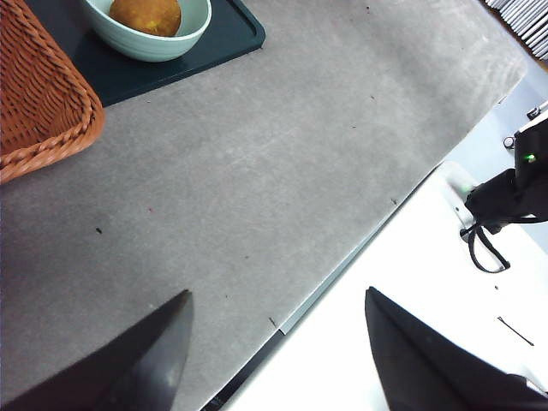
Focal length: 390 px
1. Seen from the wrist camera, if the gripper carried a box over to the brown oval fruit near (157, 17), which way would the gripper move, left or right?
left
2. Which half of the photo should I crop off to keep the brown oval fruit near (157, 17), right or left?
right
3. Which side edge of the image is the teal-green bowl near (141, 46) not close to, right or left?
right
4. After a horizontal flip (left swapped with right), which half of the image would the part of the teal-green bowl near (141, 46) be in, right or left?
right
